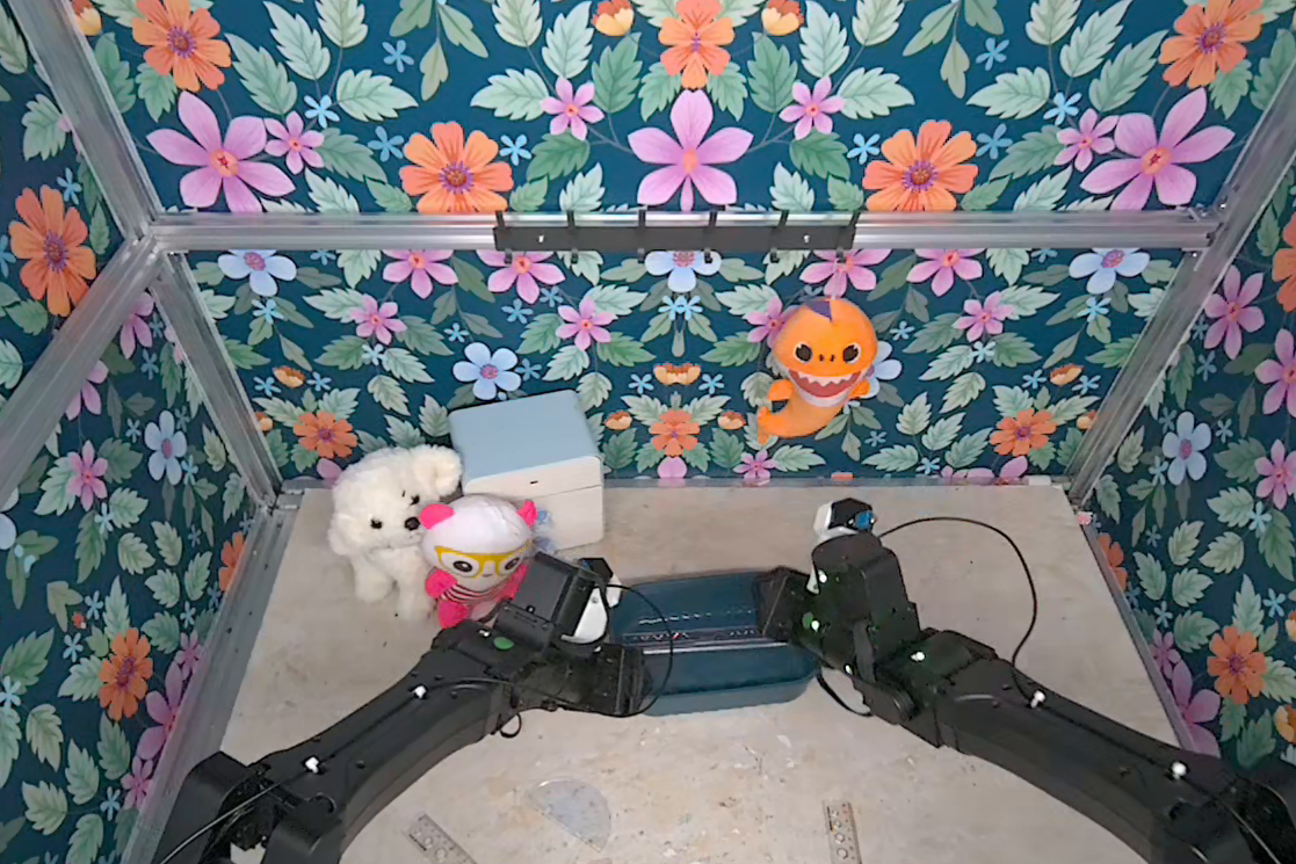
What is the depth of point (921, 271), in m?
1.01
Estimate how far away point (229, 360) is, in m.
1.10
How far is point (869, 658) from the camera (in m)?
0.67
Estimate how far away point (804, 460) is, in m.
1.24
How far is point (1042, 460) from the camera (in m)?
1.25
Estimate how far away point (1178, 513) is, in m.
1.05
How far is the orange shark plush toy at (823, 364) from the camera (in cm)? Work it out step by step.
Physical size ≈ 16.5 cm
Opposite edges: (811, 427), (835, 300)
Size in the image = √((835 − 811)² + (427 − 300)²) = 129 px
Focal length ≈ 850 px
Depth = focal length × physical size / size in the image = 850 × 16.5 / 129 = 108.7 cm
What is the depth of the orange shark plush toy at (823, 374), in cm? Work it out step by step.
Physical size ≈ 10.8 cm
Opposite edges: (778, 365), (868, 382)
Size in the image = √((868 − 778)² + (382 − 365)²) = 92 px
Depth = focal length × physical size / size in the image = 850 × 10.8 / 92 = 99.8 cm
